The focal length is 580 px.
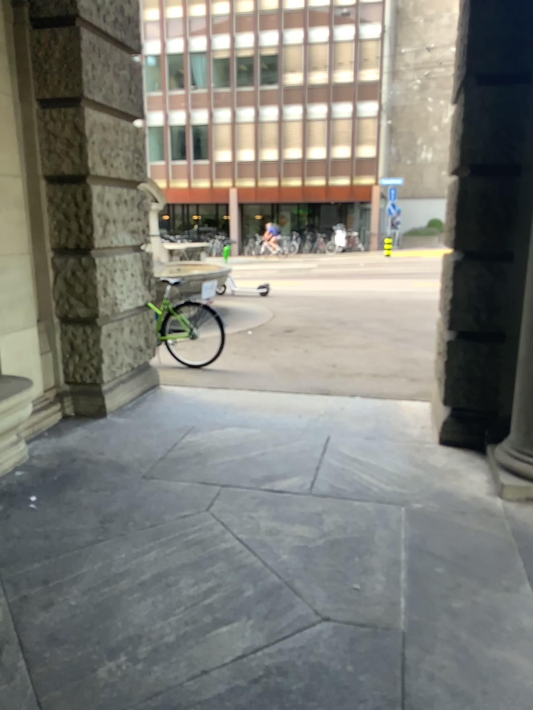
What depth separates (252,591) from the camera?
234 centimetres

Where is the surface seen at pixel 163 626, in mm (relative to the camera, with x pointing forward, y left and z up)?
(2125, 372, -1026)

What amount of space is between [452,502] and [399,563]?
69 centimetres

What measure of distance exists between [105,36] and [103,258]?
5.06ft

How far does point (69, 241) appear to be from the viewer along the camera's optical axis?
427cm

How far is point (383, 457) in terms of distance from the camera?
366 cm

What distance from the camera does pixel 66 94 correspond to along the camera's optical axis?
13.4 ft

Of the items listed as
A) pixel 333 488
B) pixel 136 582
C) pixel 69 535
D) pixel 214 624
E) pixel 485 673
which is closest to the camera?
pixel 485 673

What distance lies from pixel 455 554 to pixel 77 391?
3.04 metres

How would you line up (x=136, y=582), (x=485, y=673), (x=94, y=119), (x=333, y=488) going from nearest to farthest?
(x=485, y=673), (x=136, y=582), (x=333, y=488), (x=94, y=119)

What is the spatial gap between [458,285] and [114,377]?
2.67m

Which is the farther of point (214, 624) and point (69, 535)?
point (69, 535)

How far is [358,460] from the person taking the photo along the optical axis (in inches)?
142

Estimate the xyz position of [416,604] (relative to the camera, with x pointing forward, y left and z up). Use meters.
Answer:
(2.25, -0.59, -1.00)

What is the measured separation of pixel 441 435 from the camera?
389 centimetres

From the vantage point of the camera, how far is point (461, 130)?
367 centimetres

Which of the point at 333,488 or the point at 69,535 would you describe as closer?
the point at 69,535

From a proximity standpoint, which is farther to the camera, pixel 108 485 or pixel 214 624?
pixel 108 485

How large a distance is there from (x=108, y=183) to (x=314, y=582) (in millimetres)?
3235

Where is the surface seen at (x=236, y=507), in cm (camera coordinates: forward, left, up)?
(303, 15, -84)

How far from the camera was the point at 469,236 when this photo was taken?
3.66 metres

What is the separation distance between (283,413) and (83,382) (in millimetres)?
1579

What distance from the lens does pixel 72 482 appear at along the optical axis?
10.8 ft
